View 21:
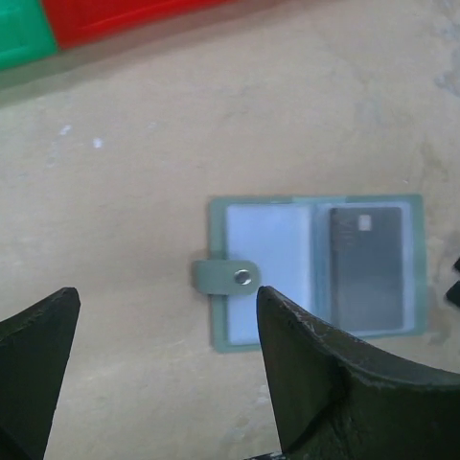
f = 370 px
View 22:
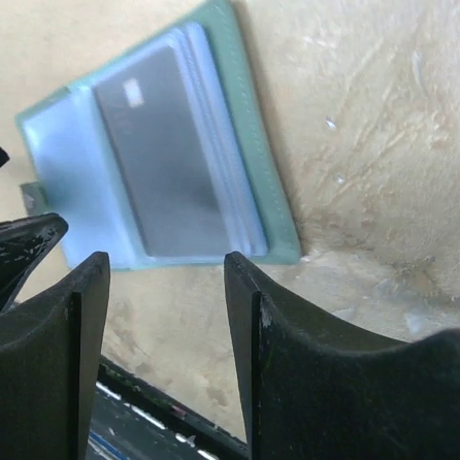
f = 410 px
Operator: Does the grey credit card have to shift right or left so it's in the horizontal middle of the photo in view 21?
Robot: left
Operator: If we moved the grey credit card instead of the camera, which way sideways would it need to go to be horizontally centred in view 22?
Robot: right
